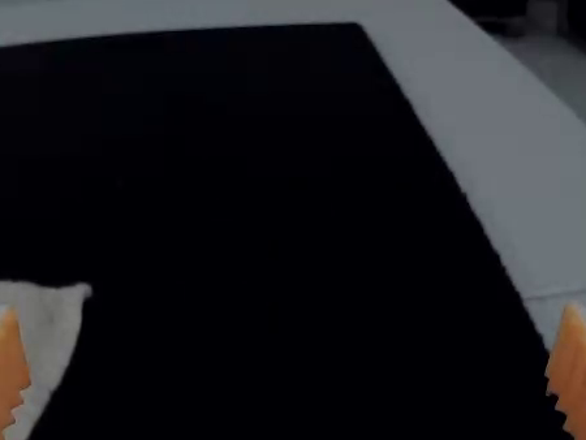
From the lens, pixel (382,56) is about 0.78m away.
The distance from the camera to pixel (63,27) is 0.94m.
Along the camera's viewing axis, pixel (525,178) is 0.59m out.
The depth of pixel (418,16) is 0.99m.
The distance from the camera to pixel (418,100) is 0.72m.
